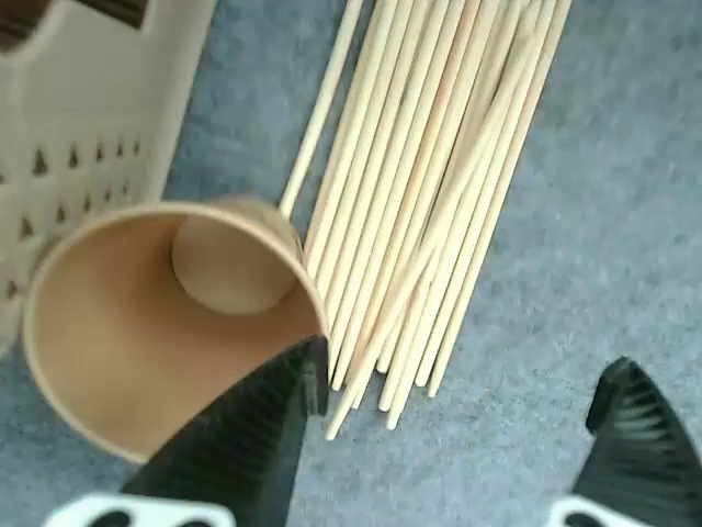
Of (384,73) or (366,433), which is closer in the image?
(384,73)

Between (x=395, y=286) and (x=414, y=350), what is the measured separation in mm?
34

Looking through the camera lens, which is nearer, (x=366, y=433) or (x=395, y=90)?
(x=395, y=90)

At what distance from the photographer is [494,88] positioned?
208 millimetres

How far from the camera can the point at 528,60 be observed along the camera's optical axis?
20.5cm

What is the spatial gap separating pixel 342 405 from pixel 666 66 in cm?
20.7

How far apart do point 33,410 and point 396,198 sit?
19.6 cm

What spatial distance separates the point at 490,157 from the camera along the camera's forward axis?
0.21 metres

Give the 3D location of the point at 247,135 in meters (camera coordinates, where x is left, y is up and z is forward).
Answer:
(0.049, 0.053, 0.206)

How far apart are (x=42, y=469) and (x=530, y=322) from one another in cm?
24.8

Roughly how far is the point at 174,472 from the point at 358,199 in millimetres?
149

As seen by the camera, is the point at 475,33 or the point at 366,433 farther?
the point at 366,433

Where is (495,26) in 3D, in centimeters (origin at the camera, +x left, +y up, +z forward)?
(-5.3, 9.6, 20.1)

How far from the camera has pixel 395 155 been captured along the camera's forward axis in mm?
212

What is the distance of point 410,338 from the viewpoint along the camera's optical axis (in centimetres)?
23.1

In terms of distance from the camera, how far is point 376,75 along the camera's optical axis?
202mm

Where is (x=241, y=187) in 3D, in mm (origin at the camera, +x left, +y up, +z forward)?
(52, 33, 211)

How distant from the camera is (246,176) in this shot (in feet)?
0.69

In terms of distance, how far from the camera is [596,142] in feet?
0.71

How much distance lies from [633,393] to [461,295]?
129mm

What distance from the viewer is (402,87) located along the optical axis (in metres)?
0.20
